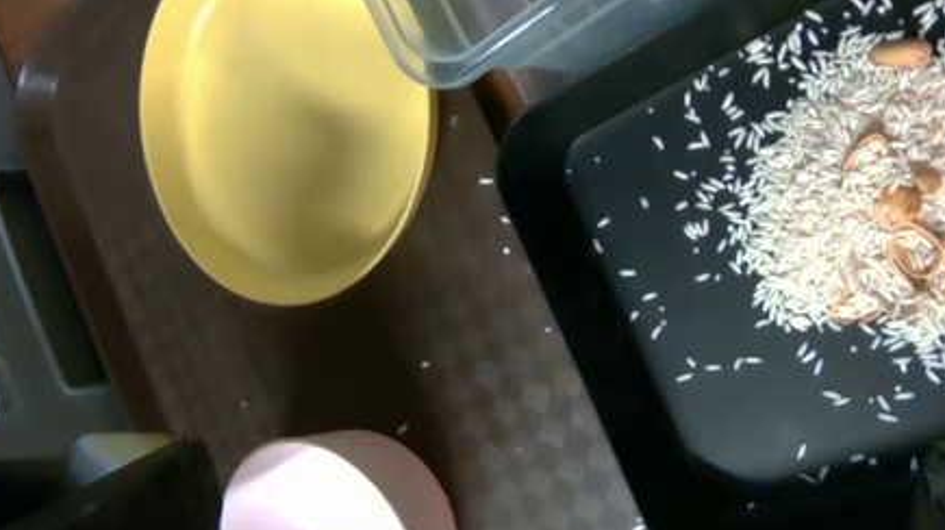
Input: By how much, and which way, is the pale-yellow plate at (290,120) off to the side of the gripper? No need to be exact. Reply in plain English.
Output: 0.13 meters left, roughly.
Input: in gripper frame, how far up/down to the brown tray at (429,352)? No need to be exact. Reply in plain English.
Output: Move 0.11 meters down.
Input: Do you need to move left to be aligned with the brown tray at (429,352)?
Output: Yes
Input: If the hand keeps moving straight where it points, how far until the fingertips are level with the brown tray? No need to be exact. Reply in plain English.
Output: It's 0.21 meters.
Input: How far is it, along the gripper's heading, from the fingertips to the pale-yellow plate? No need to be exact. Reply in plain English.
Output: Approx. 0.27 meters.
